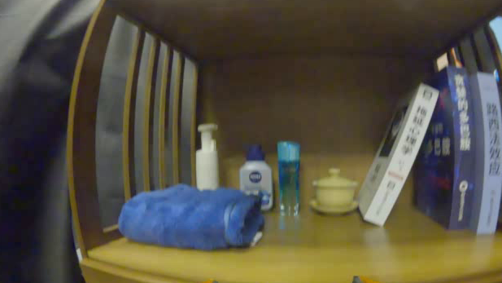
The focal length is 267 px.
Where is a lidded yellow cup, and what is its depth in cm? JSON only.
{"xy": [334, 191], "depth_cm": 43.1}
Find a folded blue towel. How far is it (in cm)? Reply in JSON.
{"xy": [193, 217], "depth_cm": 27.3}
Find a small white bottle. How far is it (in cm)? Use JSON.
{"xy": [255, 178], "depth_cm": 48.1}
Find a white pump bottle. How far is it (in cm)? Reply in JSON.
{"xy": [207, 158], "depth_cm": 47.2}
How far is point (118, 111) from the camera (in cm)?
57.8
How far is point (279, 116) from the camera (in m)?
0.54
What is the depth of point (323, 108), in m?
0.53
